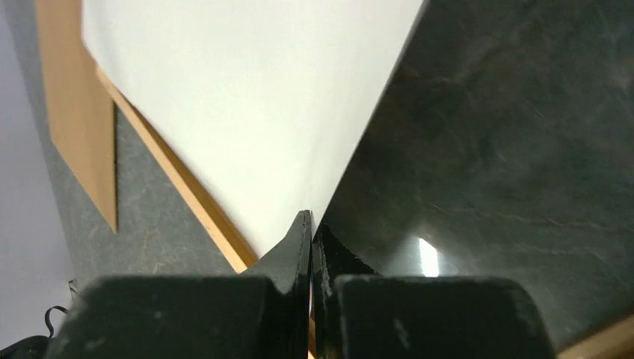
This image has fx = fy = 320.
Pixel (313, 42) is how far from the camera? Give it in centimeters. 16.8 cm
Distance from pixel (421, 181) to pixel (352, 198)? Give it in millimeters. 41 mm
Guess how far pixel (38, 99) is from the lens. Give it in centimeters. 63.5 cm
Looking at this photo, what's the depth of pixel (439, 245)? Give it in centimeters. 14.9 cm
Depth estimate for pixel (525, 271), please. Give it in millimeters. 128 mm
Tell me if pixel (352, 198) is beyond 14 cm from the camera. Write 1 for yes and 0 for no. 1
